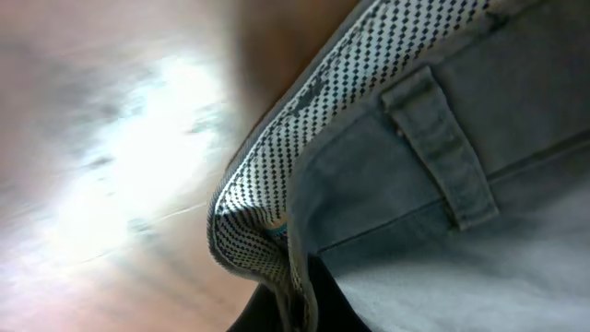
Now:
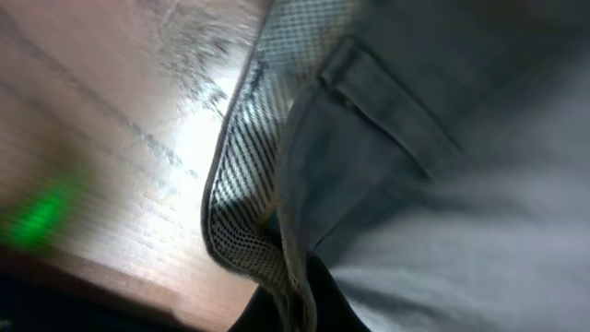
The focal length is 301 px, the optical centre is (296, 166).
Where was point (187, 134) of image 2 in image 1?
[69, 194]
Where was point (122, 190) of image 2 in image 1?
out of view
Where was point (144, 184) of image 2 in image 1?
[5, 236]
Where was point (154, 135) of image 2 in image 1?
[23, 188]
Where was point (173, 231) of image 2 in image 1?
[44, 286]
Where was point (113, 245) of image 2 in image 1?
out of view
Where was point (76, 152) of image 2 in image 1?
out of view
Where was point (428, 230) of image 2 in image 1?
hidden
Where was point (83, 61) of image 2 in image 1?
out of view
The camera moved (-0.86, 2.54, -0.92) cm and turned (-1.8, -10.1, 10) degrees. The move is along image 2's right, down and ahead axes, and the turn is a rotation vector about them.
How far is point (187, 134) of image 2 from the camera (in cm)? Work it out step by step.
In image 1: (69, 194)
Lens distortion: small
Without the rotation = (69, 194) rotated by (1.8, 10.1, -10) degrees = (150, 213)
Parallax in y = 213 - 134 = 79 px
Pixels from centre = 213 - 166 = 47 px
Depth = (focal length * move down - pixels from centre * move ahead) / parallax = (301 * 2.54 - 47 * (-0.92)) / 79 = (764.54 - (-43.24)) / 79 = 807.78 / 79 = 10.2 cm
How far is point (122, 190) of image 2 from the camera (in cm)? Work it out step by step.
In image 1: out of view, so can't triangulate
Estimated depth ~ 11.9 cm
